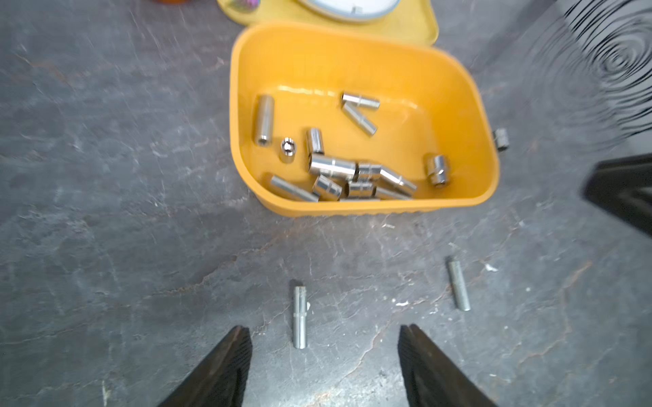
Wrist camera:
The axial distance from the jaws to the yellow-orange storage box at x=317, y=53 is 0.20 meters.
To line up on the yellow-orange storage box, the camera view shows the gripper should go up.
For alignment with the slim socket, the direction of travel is left.
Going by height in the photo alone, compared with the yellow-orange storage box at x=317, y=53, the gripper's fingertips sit lower.
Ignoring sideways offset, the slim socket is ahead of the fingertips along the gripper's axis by 0.07 meters.
